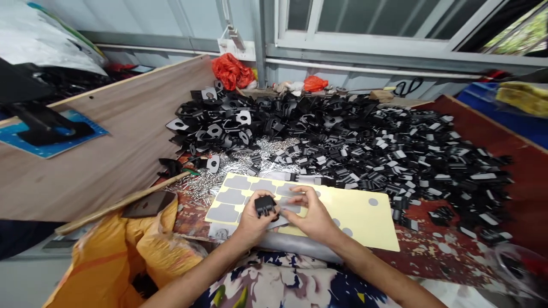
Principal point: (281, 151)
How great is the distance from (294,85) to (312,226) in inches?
29.65

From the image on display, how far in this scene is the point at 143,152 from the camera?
15.36 inches

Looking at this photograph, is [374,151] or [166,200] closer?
[166,200]

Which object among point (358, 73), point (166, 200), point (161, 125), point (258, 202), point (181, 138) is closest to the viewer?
point (258, 202)

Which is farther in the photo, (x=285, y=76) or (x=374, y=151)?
(x=285, y=76)

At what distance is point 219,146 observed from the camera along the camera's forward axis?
1.632 ft

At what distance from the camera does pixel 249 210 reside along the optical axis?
280mm

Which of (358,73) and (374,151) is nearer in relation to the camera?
(374,151)

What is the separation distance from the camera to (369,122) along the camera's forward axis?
53.8 centimetres

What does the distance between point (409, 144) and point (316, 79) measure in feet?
1.85

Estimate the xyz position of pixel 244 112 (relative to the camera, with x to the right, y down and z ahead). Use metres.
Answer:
(-0.138, -0.195, 0.499)

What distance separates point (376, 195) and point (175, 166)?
64.2 cm

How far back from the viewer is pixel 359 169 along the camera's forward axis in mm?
431

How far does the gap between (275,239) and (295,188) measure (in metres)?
0.18

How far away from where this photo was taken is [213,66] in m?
0.59

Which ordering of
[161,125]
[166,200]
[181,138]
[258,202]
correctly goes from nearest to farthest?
[258,202]
[166,200]
[161,125]
[181,138]

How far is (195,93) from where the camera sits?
0.48m

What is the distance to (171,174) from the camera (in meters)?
0.44

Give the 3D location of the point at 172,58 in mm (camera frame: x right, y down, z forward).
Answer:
(-582, -663, 716)

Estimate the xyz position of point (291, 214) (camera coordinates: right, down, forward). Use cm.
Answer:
(2.1, 16.7, 27.2)

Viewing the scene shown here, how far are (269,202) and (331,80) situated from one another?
839 mm

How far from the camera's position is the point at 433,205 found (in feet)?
1.40

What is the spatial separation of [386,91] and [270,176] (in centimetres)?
82.5
